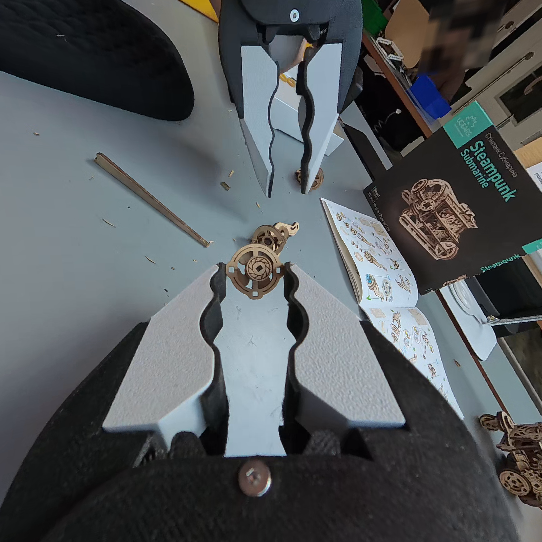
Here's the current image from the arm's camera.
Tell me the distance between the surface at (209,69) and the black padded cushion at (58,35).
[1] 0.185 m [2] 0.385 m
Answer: 1
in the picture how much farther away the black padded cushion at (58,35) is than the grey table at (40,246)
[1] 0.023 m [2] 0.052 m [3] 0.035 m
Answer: 2
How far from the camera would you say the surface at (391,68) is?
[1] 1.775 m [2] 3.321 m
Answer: 1
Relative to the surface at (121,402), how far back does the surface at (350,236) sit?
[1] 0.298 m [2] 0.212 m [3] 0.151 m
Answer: 1
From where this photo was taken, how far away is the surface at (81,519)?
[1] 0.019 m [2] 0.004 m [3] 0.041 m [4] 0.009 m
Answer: 3
